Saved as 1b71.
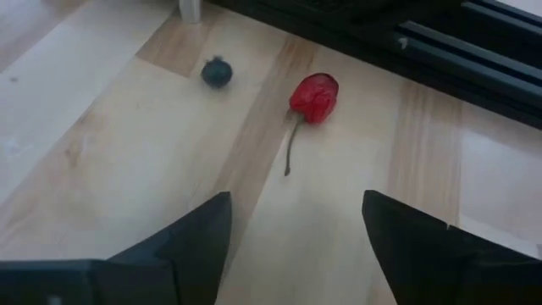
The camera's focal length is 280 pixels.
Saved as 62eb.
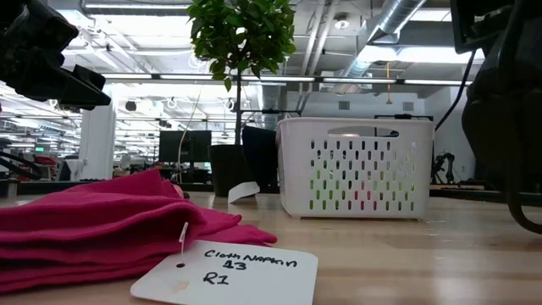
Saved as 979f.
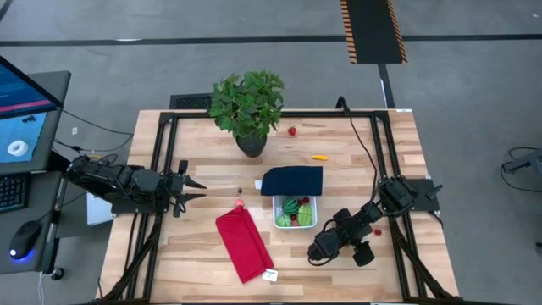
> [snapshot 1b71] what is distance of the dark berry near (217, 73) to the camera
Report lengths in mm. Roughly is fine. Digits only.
130
